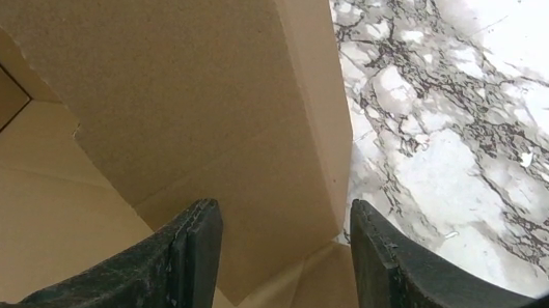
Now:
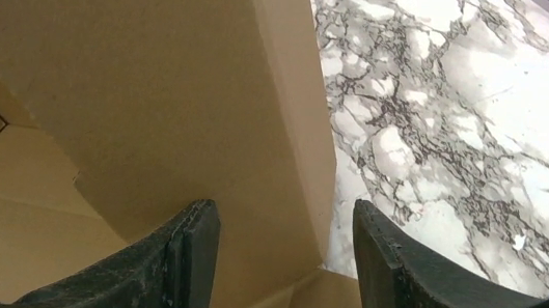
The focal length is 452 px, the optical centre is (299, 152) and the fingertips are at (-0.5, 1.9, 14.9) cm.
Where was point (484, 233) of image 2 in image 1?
[491, 155]
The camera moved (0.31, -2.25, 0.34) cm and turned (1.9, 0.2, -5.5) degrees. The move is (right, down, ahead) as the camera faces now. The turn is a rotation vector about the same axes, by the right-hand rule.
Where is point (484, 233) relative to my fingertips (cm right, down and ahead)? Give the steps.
Same point in image 1: (491, 155)
Lens distortion: small
With the camera's turn undone = (491, 155) rotated by (-1.9, -0.2, 5.5) degrees = (488, 188)
Disparity in y = 188 − 233 = -45 px
Pixels from centre = 188 − 152 = 36 px
Depth = (focal length × move down − pixels from centre × move ahead) ÷ disparity = (452 × (-2.25) − 36 × 0.34) ÷ (-45) = (-1017 − 12.24) ÷ (-45) = -1029.24 ÷ (-45) = 22.9 cm
Right of the camera = (x − centre x) × depth ÷ focal length = (484 − 299) × 22.9 ÷ 452 = 9.4 cm
Down from the camera = (y − centre y) × depth ÷ focal length = (233 − 152) × 22.9 ÷ 452 = 4.1 cm
Offset = (right, down, depth) − fingertips = (9.4, 4.1, 22.9) − (-0.5, 1.9, 14.9) = (9.9, 2.2, 8.0) cm
Is that point where the fingertips would close? no
